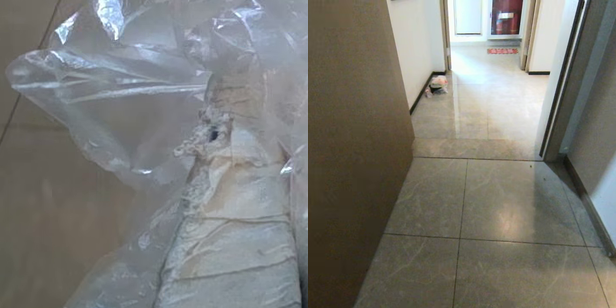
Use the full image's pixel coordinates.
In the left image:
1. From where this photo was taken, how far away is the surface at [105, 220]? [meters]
approximately 0.885 m
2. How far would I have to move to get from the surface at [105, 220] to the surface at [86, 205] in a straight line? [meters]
approximately 0.043 m
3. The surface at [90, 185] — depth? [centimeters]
approximately 92.4 cm
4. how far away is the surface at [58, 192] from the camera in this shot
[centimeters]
approximately 92.3 cm
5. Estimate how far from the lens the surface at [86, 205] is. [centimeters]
approximately 90.3 cm
